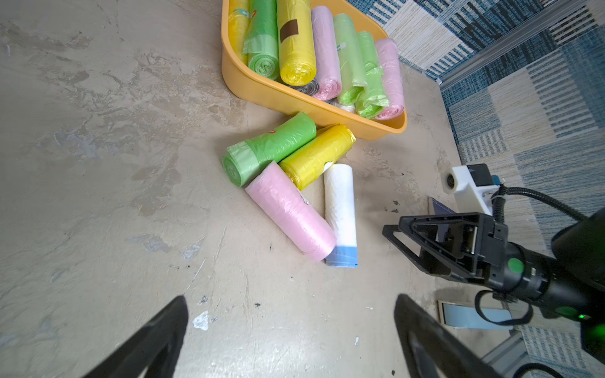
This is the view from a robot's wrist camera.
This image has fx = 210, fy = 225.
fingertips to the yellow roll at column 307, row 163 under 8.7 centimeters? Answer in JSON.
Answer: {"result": false}
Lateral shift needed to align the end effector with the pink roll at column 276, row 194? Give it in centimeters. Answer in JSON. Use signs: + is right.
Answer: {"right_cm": -2.0}
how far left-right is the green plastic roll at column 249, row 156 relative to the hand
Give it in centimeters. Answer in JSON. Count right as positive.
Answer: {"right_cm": -5.3}
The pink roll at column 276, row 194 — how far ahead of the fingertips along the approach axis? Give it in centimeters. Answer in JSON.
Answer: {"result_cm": 16.0}
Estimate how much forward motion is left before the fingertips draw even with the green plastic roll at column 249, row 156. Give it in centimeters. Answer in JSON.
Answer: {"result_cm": 18.2}
